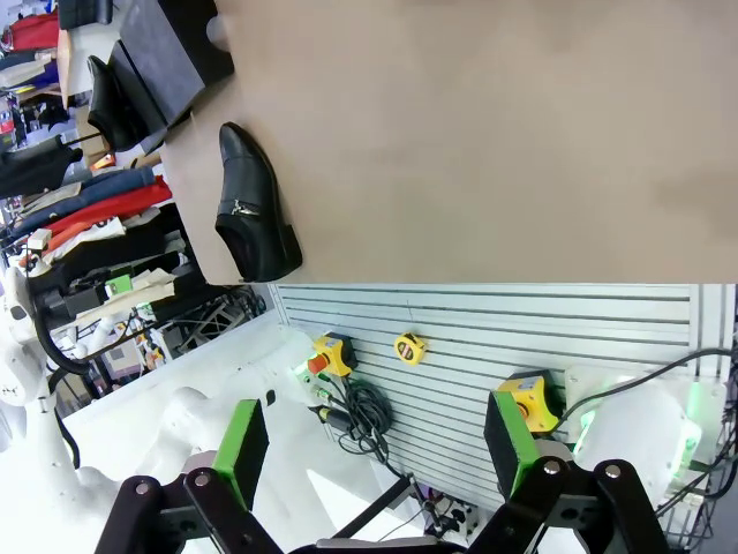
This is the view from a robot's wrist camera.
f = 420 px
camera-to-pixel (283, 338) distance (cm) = 112.0
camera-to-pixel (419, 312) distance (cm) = 74.2
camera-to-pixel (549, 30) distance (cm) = 27.6
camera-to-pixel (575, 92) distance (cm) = 28.7
